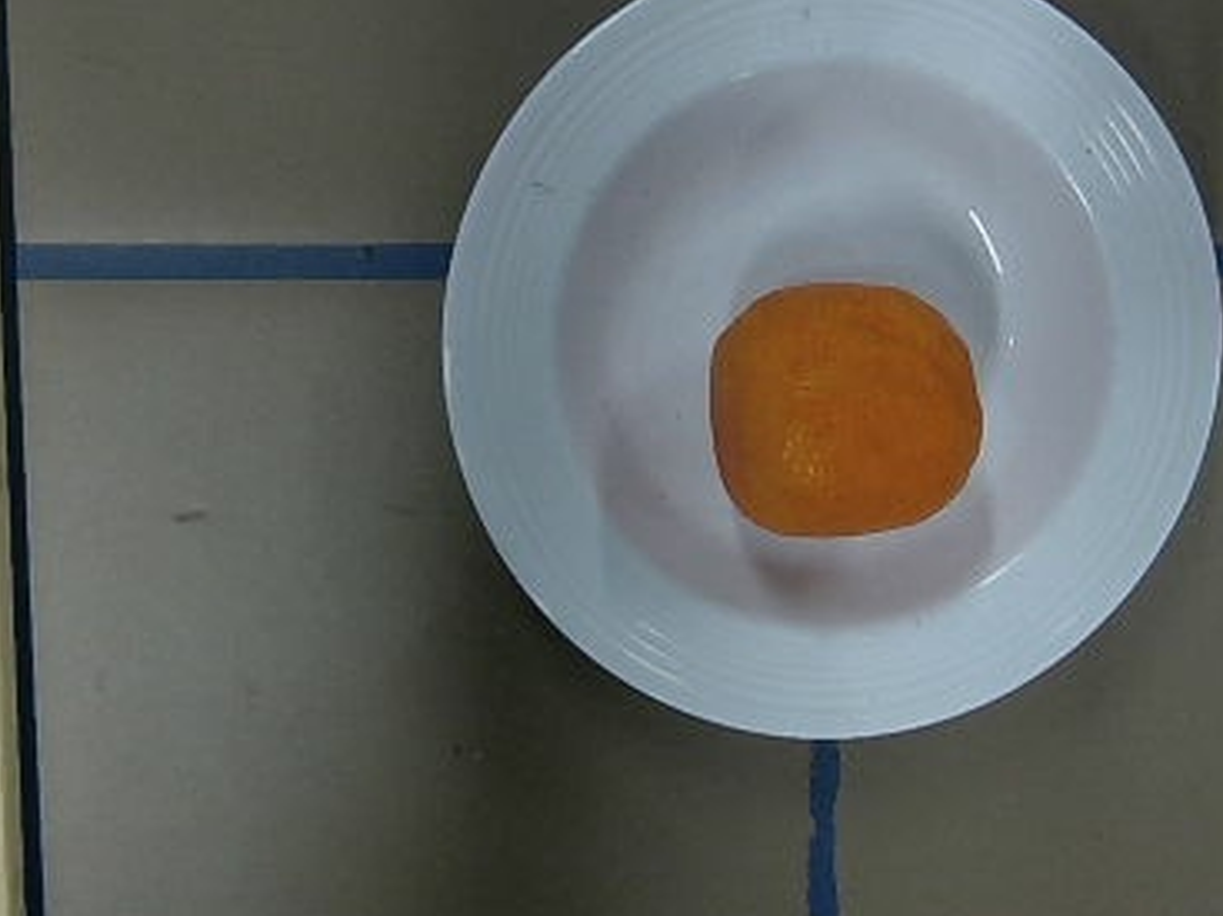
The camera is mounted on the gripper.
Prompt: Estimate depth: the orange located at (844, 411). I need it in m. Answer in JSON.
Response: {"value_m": 0.403}

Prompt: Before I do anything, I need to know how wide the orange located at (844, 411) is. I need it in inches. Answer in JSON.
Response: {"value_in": 2.8}

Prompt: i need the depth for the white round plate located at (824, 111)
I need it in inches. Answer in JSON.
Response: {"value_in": 17.4}

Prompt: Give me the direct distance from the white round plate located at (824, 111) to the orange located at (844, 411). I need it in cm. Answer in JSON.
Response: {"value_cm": 9.5}

